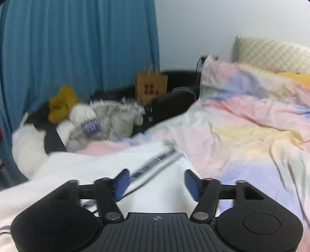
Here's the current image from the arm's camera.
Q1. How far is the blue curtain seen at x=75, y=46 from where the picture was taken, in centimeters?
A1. 103

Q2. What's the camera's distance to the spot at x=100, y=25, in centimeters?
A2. 110

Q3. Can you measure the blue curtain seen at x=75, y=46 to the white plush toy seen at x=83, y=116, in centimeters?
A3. 76

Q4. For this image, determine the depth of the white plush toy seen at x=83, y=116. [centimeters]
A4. 77

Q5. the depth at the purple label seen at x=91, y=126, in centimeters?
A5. 77

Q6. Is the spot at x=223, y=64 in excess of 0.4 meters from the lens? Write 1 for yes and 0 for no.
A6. 1

